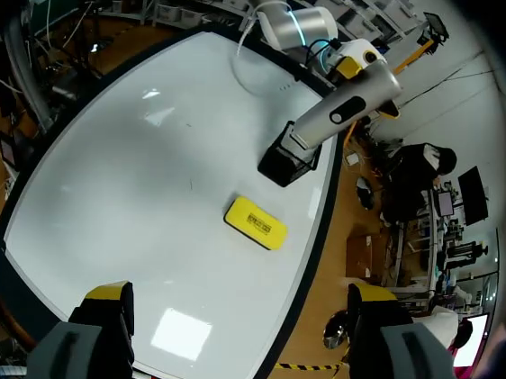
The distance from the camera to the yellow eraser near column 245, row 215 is 317 mm.
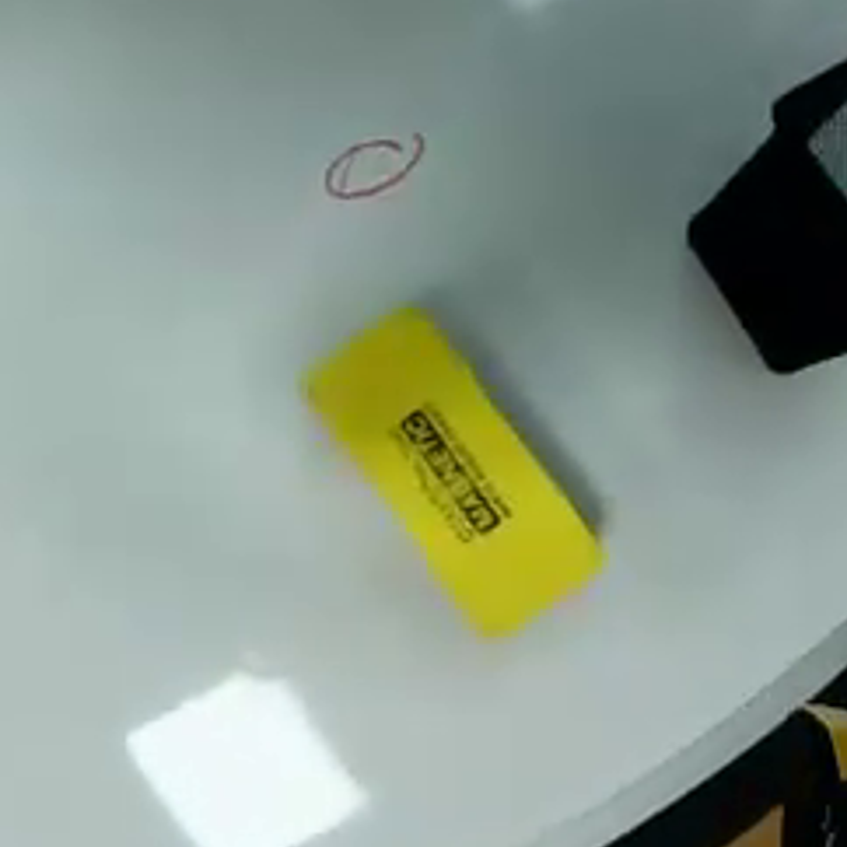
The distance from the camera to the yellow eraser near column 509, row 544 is 232 mm.
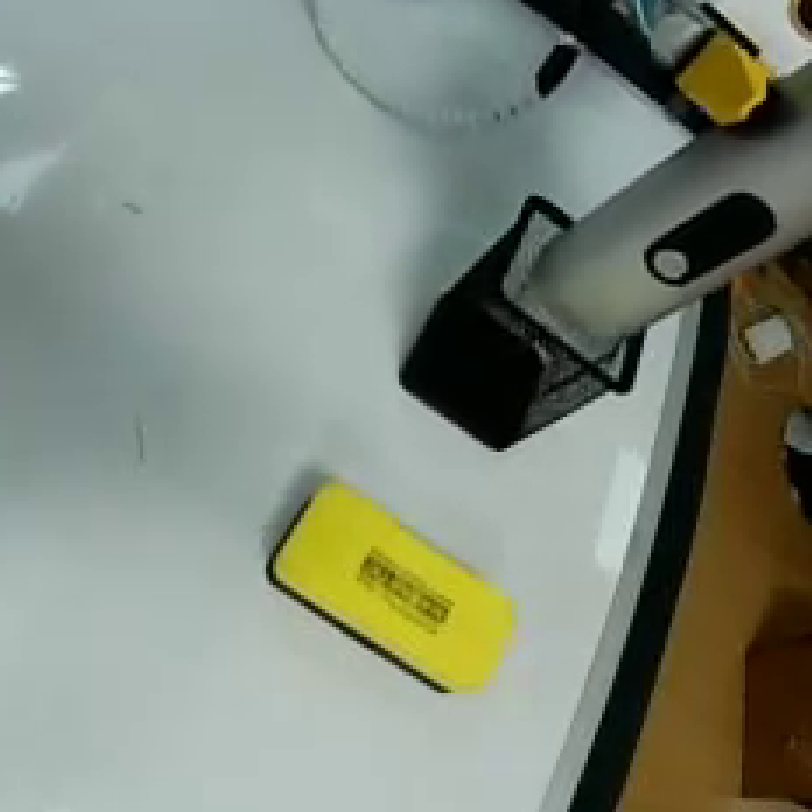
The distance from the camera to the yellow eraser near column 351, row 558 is 317 mm.
